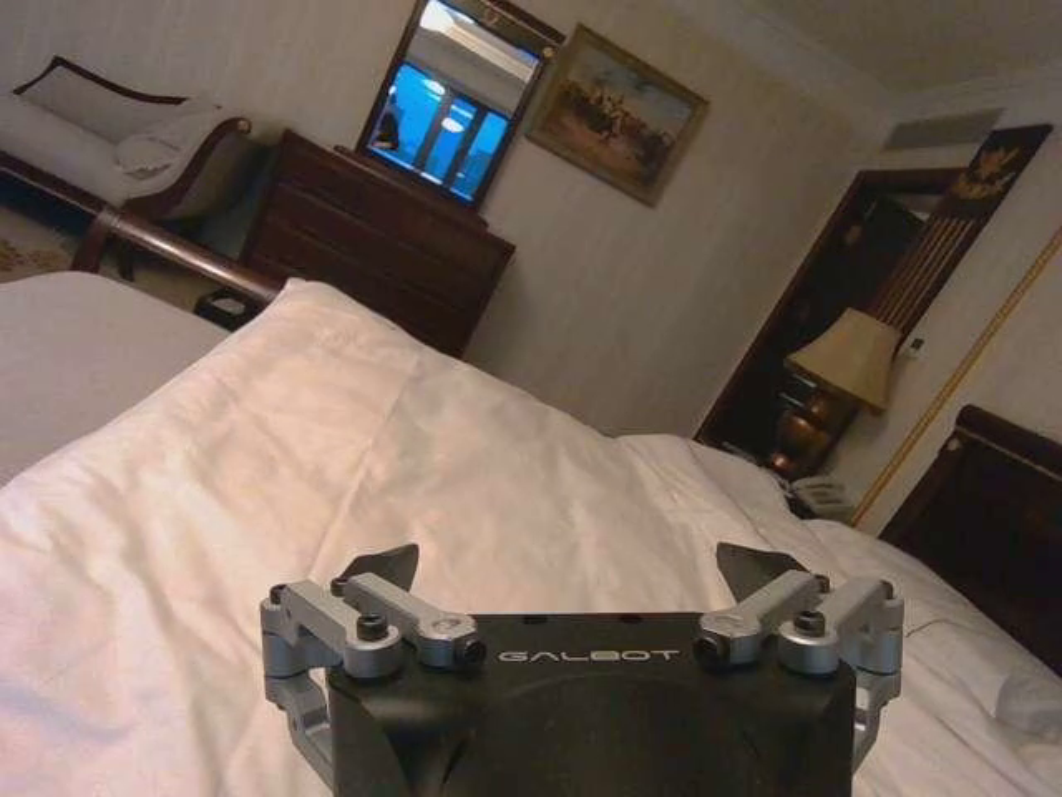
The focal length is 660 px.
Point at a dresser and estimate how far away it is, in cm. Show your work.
Location: (370, 249)
Edges: (262, 193), (493, 291)
Size in pixels = √((493 - 262)² + (291 - 193)²) = 251 px
Actual size ≈ 113.9 cm
Depth = focal length × actual size / size in pixels = 660 × 113.9 / 251 = 299.5 cm
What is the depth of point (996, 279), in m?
2.438
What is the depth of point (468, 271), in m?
3.152
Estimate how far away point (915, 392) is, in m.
2.563
